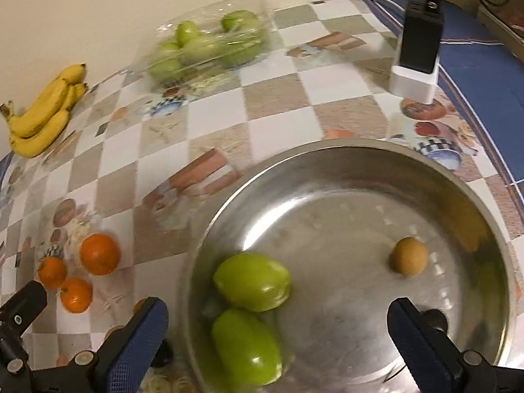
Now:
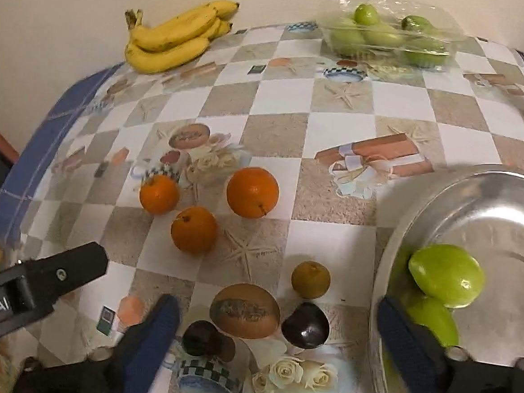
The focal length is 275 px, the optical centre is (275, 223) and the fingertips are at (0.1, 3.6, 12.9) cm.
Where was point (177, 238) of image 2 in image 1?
[66, 306]
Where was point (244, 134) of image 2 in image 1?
[96, 199]
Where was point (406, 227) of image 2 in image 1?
[196, 250]
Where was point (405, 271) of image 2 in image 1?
[212, 287]
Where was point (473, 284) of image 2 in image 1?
[274, 284]
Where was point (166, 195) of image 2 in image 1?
[56, 272]
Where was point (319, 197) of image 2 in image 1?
[149, 239]
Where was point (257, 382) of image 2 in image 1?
out of view
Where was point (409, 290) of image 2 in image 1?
[214, 305]
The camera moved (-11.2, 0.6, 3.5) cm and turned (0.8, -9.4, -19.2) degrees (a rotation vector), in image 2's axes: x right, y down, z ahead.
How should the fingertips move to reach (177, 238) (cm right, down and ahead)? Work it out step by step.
In image 1: (66, 306)
Lens distortion: too large to triangulate
Depth ≈ 20.0 cm
Right of the camera ≈ -7.5 cm
Down from the camera ≈ 1.2 cm
From the fingertips = (right, down, depth) - fingertips = (-7.5, 1.2, 20.0) - (0.1, 3.6, 12.9) = (-7.6, -2.4, 7.1) cm
Between the fingers? no
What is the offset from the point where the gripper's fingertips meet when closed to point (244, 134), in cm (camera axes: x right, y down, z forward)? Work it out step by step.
In image 1: (96, 199)
Lens distortion: too large to triangulate
Depth ≈ 26.9 cm
Right of the camera ≈ -3.2 cm
Down from the camera ≈ -9.1 cm
From the fingertips = (right, down, depth) - fingertips = (-3.2, -9.1, 26.9) - (0.1, 3.6, 12.9) = (-3.3, -12.7, 14.0) cm
Between the fingers? no
